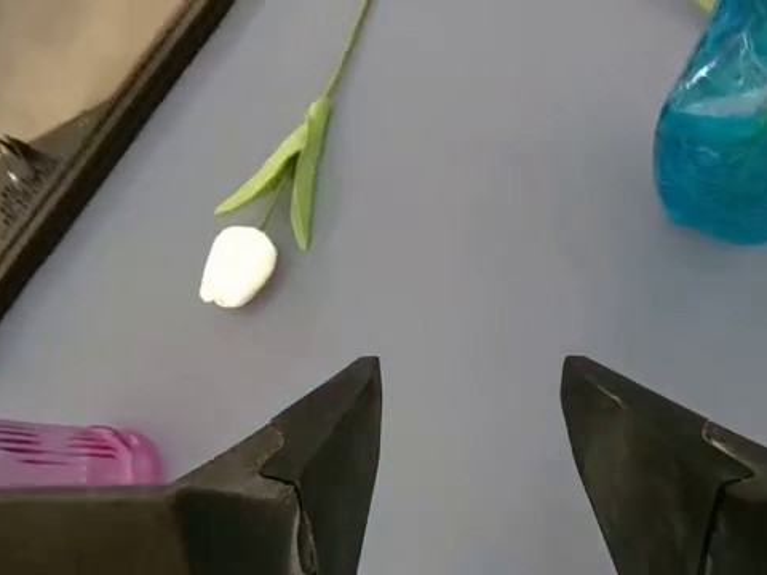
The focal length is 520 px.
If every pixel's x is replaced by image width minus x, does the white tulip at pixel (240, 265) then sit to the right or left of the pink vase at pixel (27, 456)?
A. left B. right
A
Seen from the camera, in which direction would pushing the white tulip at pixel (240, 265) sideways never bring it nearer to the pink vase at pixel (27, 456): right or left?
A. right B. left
A
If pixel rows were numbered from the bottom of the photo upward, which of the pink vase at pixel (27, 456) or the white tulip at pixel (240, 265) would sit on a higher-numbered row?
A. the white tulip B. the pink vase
A
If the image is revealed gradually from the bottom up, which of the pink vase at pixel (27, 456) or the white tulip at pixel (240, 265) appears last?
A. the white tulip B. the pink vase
A
